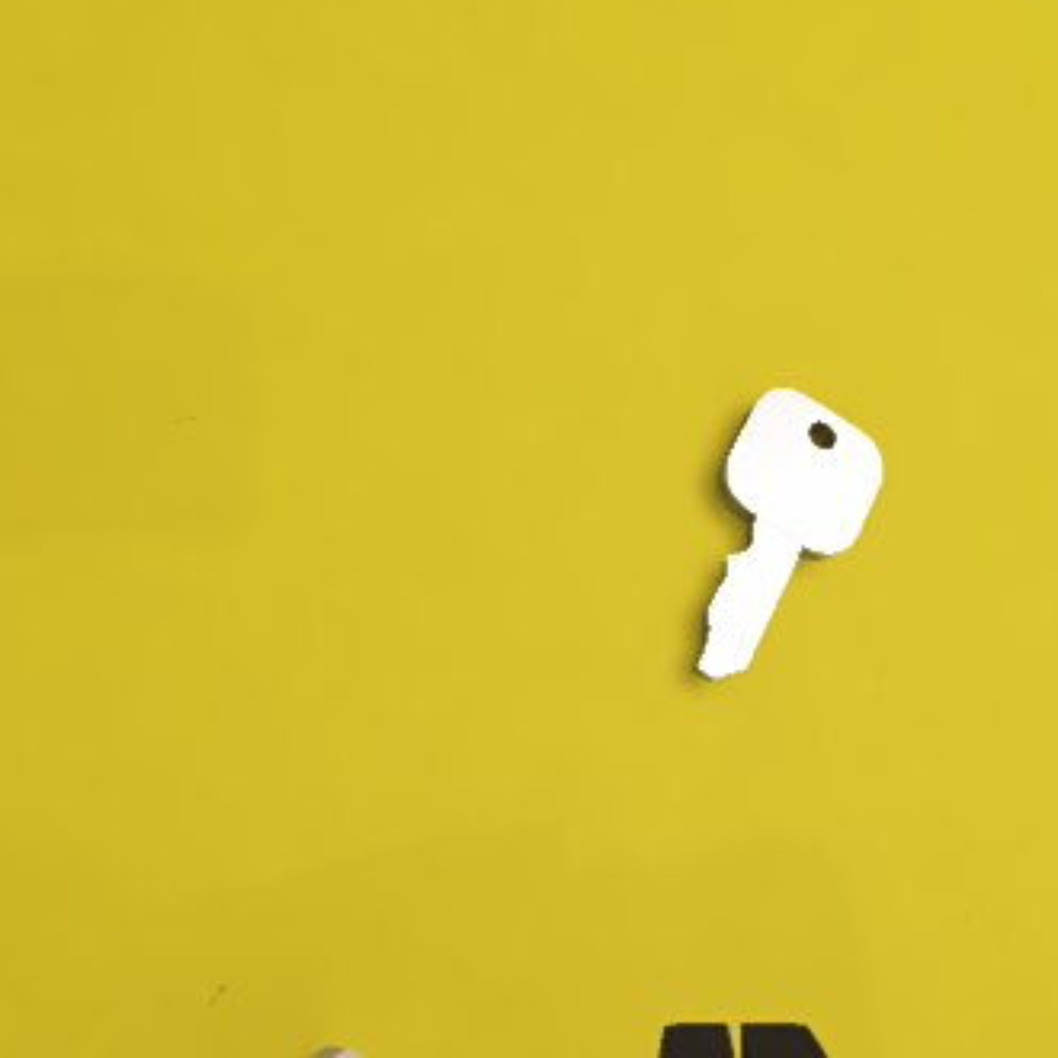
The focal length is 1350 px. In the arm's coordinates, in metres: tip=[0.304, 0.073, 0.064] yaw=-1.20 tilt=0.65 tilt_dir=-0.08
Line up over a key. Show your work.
Key: pixel (783, 514)
Where the gripper would land if it went straight down: (548, 1042)
Offset right in the image: about 0.028 m
Offset up in the image: about 0.058 m
Image right, in the arm's axes = (cos(yaw), sin(yaw)) = (cos(-1.20), sin(-1.20)) = (0.362, -0.932)
Image up, in the arm's axes = (-sin(yaw), cos(yaw)) = (0.932, 0.362)
Move = offset right * image right + offset up * image up = 0.028 * (0.362, -0.932) + 0.058 * (0.932, 0.362) = (0.064, -0.005) m
Goal = tip + move = (0.304, 0.073) + (0.064, -0.005) = (0.368, 0.068) m
Length of the move = sqrt(0.064^2 + (-0.005)^2) = 0.064 m
Lined up already (within 0.02 m)? 0.064 >= 0.02, so no
